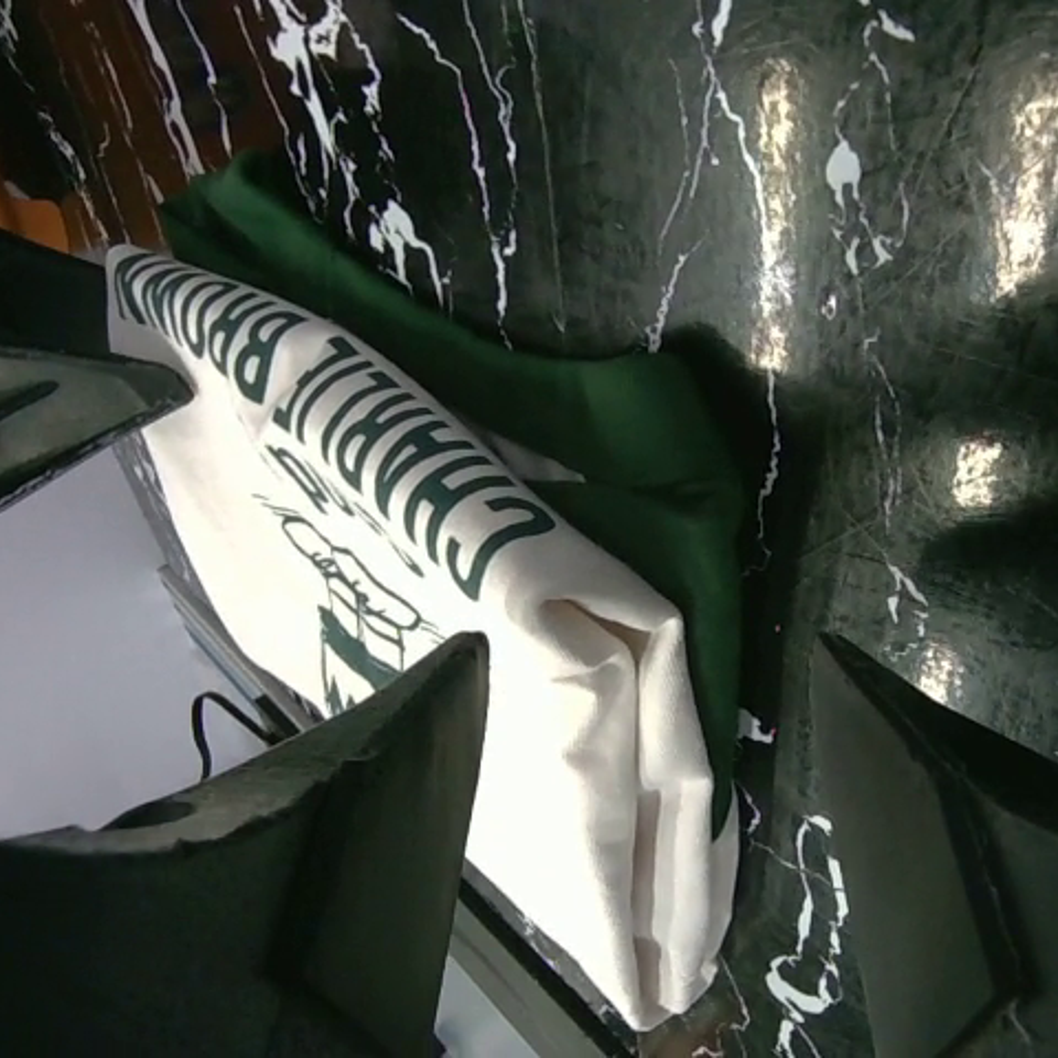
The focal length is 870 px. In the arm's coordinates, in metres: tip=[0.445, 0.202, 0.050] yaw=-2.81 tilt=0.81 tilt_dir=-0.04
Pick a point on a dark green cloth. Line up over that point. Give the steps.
Dark green cloth: pixel (660, 497)
Going straight down, the gripper lands at: (752, 578)
Error right in the picture ≈ -0.019 m
Error up in the picture ≈ 0.013 m
Picture right, in the arm's axes = (cos(yaw), sin(yaw)) = (cos(-2.81), sin(-2.81)) = (-0.946, -0.326)
Picture up, in the arm's axes = (-sin(yaw), cos(yaw)) = (0.326, -0.946)
Move = error right * picture right + error up * picture up = -0.019 * (-0.946, -0.326) + 0.013 * (0.326, -0.946) = (0.022, -0.006) m
New position = tip + move = (0.445, 0.202) + (0.022, -0.006) = (0.467, 0.196) m
Distance to move = sqrt(0.022^2 + (-0.006)^2) = 0.023 m
Lined up already (within 0.02 m)? 0.023 >= 0.02, so no
